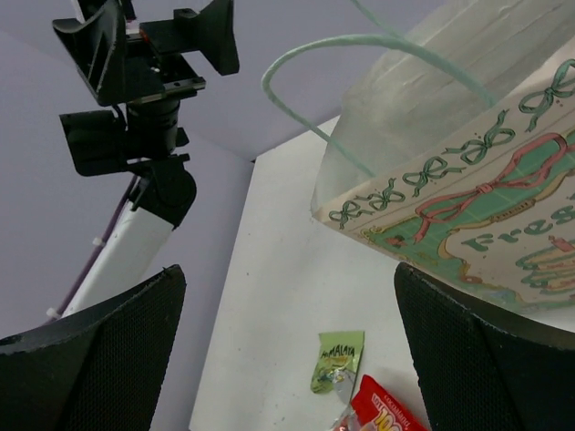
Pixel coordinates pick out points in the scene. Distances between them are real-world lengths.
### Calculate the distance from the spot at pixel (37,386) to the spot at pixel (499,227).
Somewhere around 9.6 inches.

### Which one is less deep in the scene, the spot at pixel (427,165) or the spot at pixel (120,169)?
I'd say the spot at pixel (427,165).

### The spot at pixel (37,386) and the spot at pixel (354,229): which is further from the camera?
The spot at pixel (354,229) is further away.

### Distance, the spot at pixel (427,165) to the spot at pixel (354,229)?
Best guess: 3.2 inches.

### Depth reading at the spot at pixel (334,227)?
10.4 inches.

